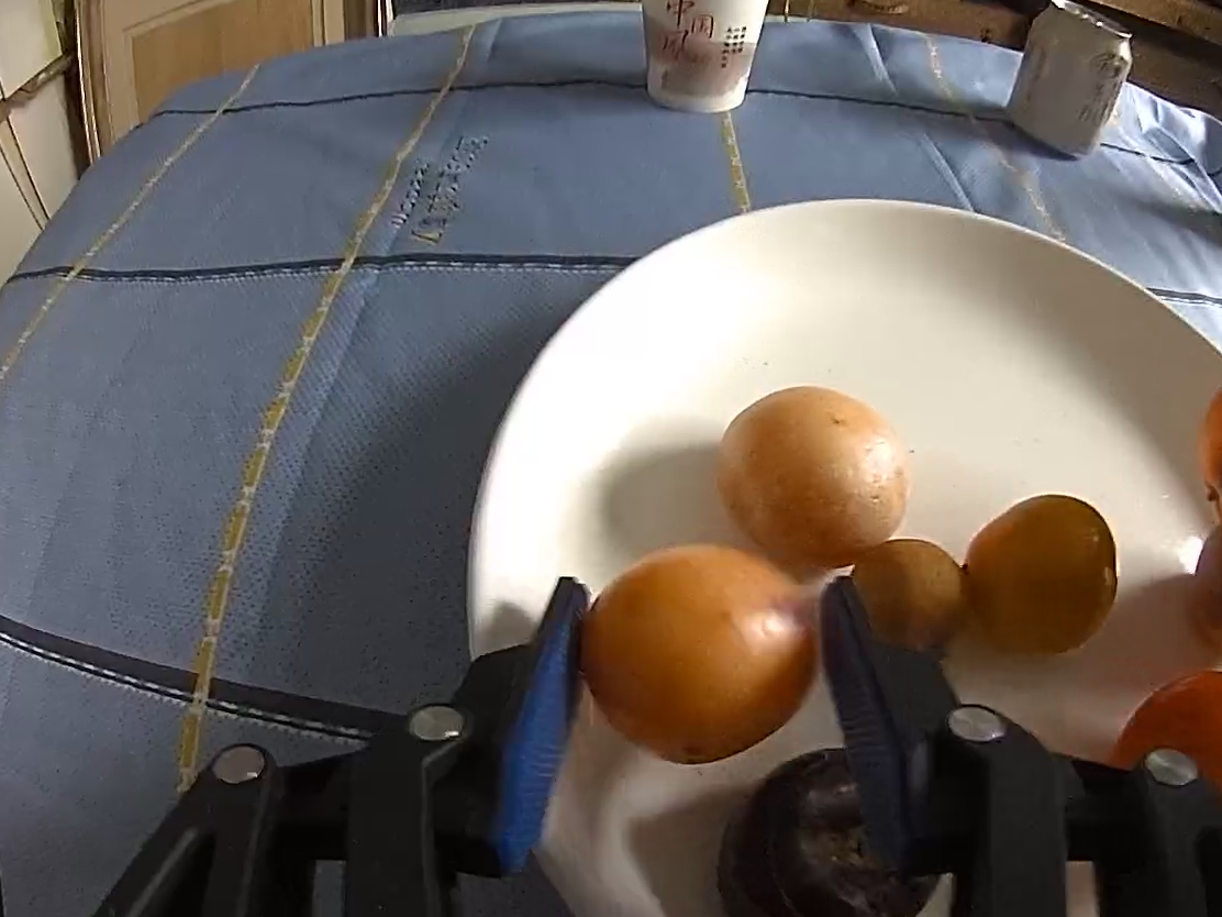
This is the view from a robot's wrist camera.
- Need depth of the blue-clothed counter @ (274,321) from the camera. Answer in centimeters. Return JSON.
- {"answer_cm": 20.5}
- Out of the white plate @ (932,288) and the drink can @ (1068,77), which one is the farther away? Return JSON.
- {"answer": "drink can"}
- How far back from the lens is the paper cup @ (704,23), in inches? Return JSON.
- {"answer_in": 11.0}
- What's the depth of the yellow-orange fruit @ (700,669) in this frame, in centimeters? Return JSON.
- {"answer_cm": 9.6}
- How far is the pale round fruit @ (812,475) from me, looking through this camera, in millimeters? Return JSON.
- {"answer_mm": 143}
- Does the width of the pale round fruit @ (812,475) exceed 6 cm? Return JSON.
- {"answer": false}
